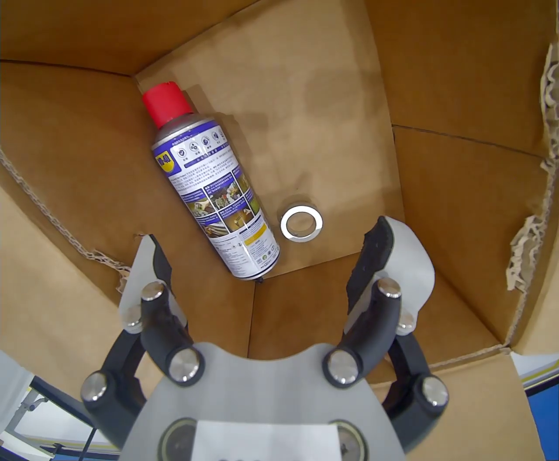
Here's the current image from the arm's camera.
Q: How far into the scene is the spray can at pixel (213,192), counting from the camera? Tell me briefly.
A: Depth: 17.5 centimetres.
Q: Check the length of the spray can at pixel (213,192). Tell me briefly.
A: 18.9 centimetres.
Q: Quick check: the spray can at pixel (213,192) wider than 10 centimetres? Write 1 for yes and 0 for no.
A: 0
